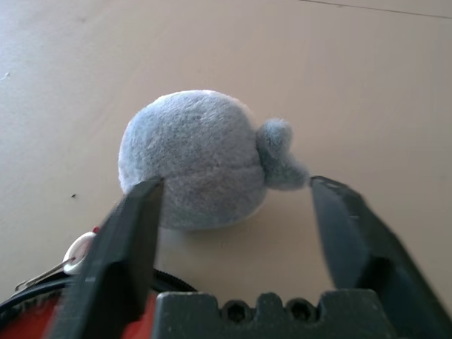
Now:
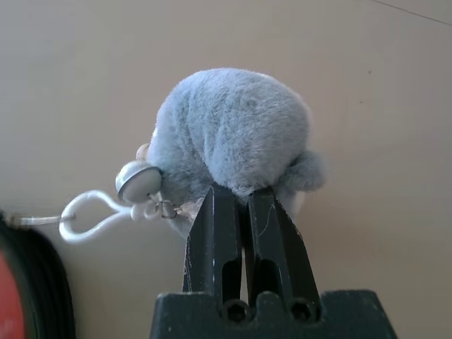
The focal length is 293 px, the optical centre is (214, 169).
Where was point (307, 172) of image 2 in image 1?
moved
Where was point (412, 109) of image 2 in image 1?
out of view
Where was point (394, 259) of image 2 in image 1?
out of view
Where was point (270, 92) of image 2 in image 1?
moved
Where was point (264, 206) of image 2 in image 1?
on the gripper
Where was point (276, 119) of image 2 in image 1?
moved
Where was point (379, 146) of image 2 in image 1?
out of view
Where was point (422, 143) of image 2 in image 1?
out of view
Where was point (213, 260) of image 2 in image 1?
on the gripper
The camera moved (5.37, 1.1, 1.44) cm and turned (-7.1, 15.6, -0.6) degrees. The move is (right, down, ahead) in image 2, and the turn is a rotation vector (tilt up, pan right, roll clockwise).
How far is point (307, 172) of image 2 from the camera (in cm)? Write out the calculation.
Same point in image 1: it moved, so can't triangulate
Depth by eye ≈ 10.8 cm
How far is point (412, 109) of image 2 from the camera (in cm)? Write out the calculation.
Same point in image 1: out of view, so can't triangulate
Depth by eye ≈ 20.3 cm
